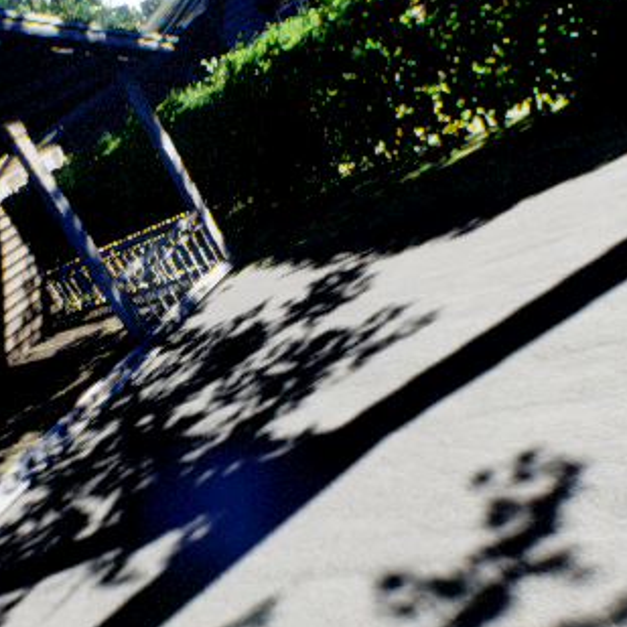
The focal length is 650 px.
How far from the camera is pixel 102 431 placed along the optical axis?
757 centimetres

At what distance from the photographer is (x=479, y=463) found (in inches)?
172

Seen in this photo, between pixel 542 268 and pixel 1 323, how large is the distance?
10519mm

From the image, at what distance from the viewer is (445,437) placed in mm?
4752

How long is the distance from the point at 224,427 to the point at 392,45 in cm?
660

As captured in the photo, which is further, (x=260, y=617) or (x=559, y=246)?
(x=559, y=246)

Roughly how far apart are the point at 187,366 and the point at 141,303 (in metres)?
4.10

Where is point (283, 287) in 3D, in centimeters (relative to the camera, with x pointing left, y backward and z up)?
(50, -928, 33)

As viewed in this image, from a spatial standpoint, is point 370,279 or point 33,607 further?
point 370,279

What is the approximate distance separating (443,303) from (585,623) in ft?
12.6

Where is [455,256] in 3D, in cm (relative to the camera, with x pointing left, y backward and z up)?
(-144, -753, 57)

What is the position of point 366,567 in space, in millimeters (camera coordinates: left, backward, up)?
(-294, -3917, -1545)

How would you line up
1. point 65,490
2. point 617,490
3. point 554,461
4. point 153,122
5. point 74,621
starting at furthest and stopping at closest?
point 153,122 > point 65,490 > point 74,621 > point 554,461 > point 617,490

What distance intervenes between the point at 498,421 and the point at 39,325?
11275 mm

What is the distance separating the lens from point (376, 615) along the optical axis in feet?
11.7

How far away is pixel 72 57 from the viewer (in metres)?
9.21

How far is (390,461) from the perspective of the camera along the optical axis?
4750mm

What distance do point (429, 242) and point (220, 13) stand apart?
14.7m

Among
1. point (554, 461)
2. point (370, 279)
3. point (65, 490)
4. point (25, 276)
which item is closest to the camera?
point (554, 461)

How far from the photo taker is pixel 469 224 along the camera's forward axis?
8194 mm

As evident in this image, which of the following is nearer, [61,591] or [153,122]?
[61,591]

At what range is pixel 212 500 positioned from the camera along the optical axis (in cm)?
523

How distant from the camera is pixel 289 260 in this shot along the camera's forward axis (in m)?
10.3
